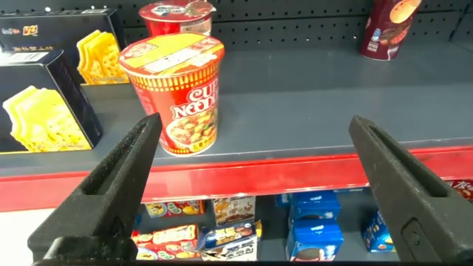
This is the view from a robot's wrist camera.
Not the length, the width: how wide is the can at pixel <170, 63>? Give it in centimetres.
Answer:
8.0
How far off is the red noodle cup at pixel <171, 15> from whoever took this picture? Give it in centimetres.
Answer:
31.5
From end to end, how long is the can at pixel <170, 63>? Give it in centimetres.
Answer:
12.7
Could you estimate how far the black box at pixel <49, 123> is from the camera? Give it in centimetres.
Answer:
25.7
